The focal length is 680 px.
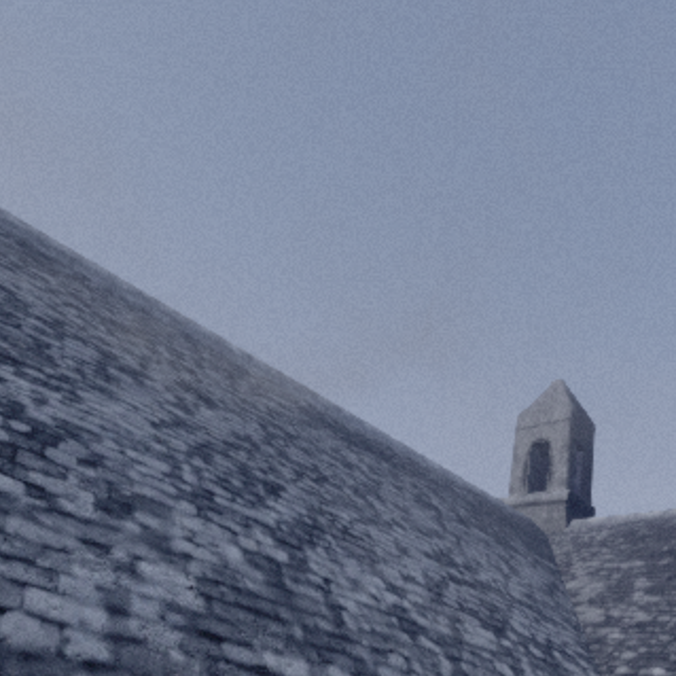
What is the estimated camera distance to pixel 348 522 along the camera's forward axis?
7.43 metres

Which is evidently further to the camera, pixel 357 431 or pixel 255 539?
pixel 357 431

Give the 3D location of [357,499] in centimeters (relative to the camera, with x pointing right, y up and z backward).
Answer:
(28, -201, -831)

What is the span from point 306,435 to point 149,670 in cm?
585

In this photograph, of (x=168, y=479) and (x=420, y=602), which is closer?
(x=168, y=479)

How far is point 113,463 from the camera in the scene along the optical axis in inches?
214

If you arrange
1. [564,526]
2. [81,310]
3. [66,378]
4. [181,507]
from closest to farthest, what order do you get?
1. [181,507]
2. [66,378]
3. [81,310]
4. [564,526]

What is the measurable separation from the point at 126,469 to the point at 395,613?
271cm

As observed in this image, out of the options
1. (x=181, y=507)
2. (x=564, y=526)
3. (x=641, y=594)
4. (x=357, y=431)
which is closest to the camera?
(x=181, y=507)

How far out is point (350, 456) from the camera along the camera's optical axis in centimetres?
1002

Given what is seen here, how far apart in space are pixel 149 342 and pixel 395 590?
441 cm

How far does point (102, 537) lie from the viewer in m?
4.54

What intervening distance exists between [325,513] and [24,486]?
337 cm

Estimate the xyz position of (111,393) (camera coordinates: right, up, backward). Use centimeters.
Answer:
(-200, -54, -667)

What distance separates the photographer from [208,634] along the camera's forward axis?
430 cm

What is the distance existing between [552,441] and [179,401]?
431 inches

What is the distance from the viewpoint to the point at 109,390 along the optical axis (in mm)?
6684

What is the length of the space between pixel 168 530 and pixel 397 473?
6278 mm

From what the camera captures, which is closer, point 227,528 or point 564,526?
point 227,528

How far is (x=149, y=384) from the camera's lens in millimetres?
7521

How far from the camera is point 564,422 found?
15.9 m

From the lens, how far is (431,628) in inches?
251

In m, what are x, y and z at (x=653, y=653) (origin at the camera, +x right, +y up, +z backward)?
(4.25, -4.29, -8.34)
